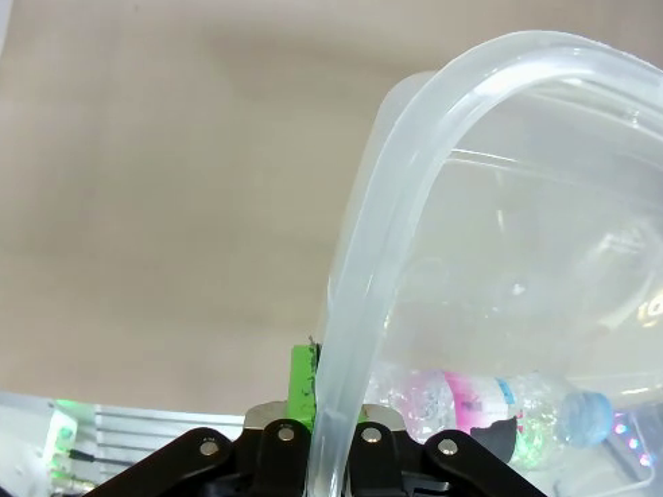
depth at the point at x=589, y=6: 0.359 metres
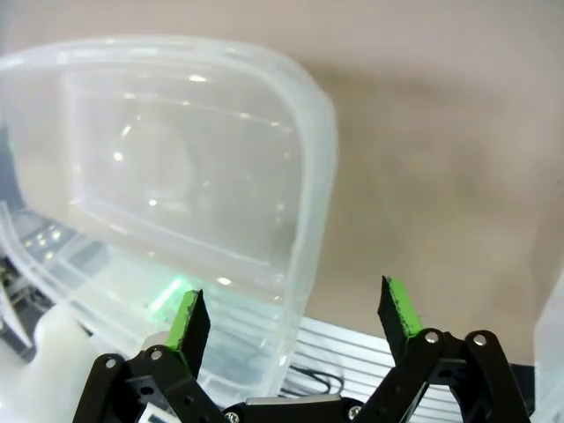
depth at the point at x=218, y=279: 0.281 metres
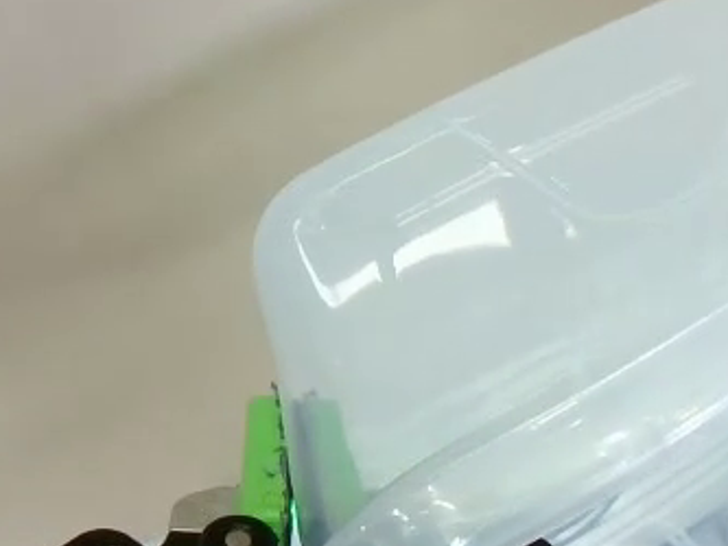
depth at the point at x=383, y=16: 0.320 metres
